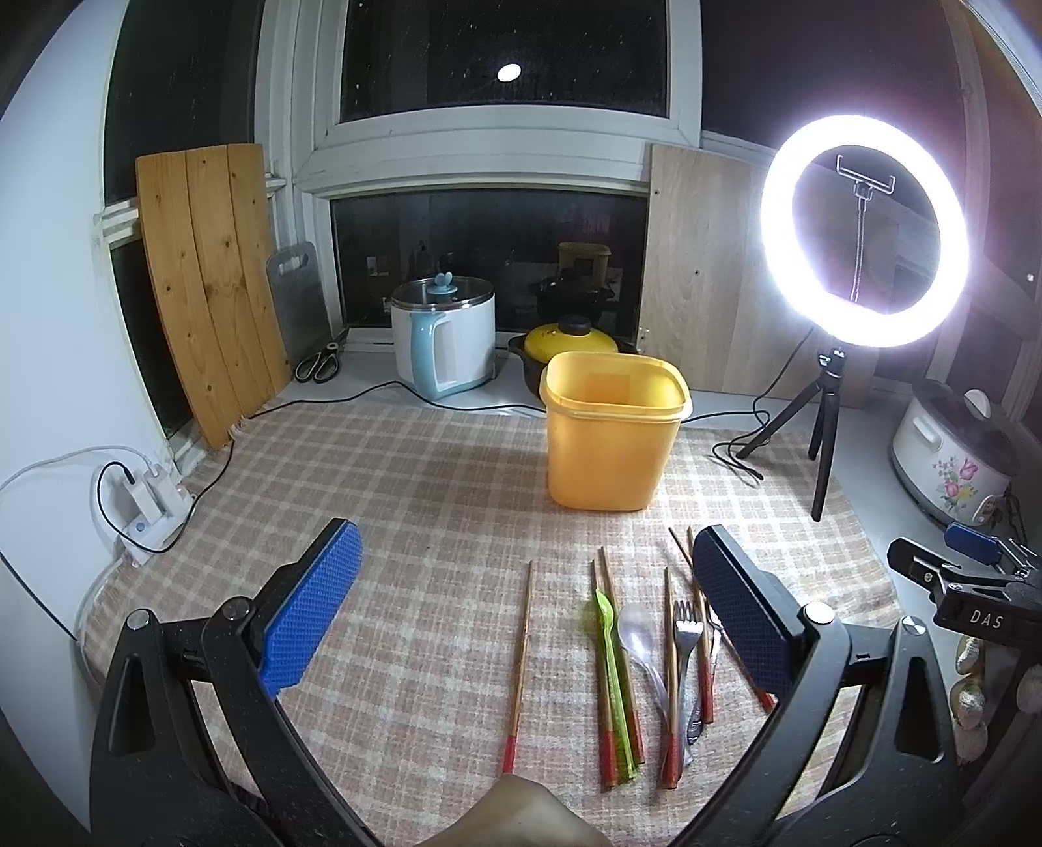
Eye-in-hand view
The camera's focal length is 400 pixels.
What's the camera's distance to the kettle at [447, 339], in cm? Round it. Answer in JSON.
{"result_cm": 57}
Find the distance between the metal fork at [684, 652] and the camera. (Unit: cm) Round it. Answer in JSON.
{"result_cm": 27}
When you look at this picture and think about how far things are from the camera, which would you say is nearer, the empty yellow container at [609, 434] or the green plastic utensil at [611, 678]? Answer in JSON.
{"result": "green plastic utensil"}
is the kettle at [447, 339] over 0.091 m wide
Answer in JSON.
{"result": true}
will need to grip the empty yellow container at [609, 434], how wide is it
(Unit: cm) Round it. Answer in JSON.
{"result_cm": 13}
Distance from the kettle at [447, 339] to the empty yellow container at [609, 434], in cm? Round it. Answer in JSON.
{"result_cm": 31}
